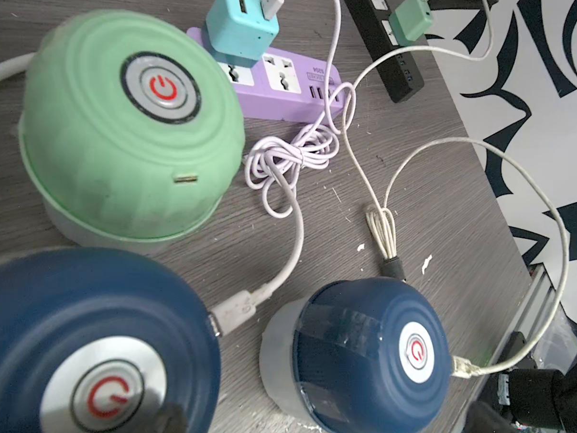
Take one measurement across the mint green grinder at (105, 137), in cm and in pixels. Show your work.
Real size ≈ 9.3 cm
Edge pixels: (29, 176), (226, 76)
Apparent size = √((226 − 29)² + (176 − 76)²) = 221 px
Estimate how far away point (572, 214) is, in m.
0.567
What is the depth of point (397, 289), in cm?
18.7
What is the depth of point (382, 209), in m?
0.342
